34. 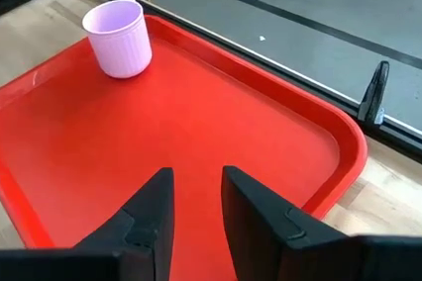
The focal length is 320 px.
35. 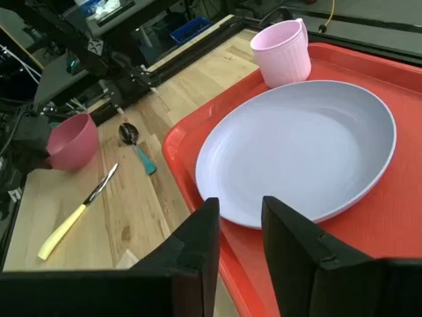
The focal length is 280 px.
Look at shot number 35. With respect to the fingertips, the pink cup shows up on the right side of the frame.
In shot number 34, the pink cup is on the left.
